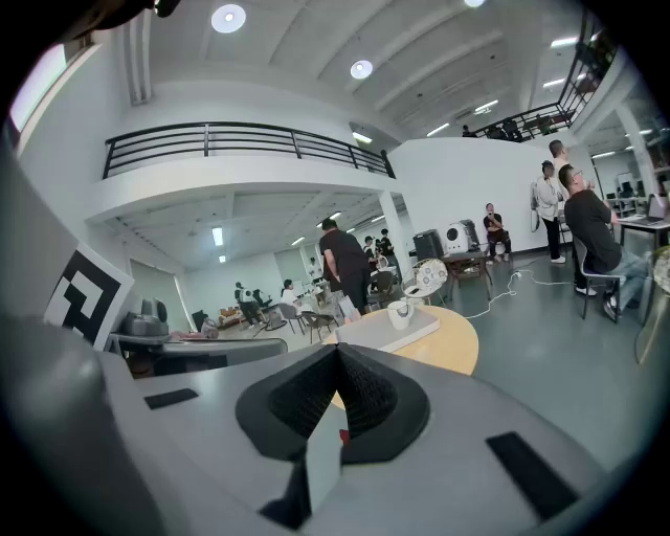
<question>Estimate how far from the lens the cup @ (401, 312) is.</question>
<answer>2 feet</answer>
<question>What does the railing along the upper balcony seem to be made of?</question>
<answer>metal</answer>
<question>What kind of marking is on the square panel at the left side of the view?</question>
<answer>a black and white blocky marker pattern</answer>
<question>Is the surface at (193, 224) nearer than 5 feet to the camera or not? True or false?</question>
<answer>False</answer>
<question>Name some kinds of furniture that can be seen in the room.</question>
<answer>chairs and tables</answer>
